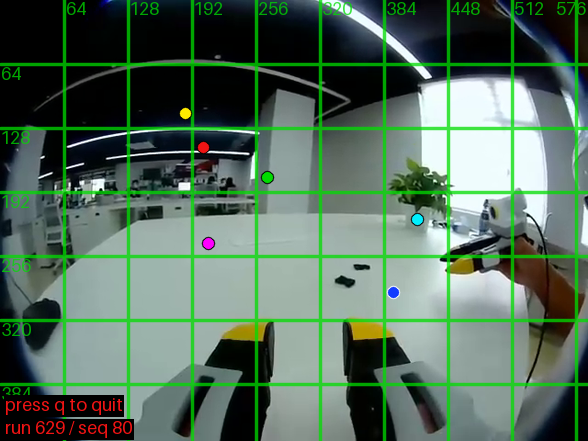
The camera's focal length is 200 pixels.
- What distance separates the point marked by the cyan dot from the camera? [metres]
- About 0.86 m
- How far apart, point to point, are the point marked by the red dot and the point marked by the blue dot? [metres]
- About 6.27 m
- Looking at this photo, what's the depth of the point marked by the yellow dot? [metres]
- About 3.02 m
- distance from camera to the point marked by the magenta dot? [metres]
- About 0.47 m
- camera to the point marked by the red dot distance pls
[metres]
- About 5.00 m
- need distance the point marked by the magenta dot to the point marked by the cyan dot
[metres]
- About 0.92 m
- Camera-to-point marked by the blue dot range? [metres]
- About 0.27 m
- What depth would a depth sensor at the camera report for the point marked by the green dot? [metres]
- About 2.74 m
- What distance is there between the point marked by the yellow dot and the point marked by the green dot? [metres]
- About 2.64 m
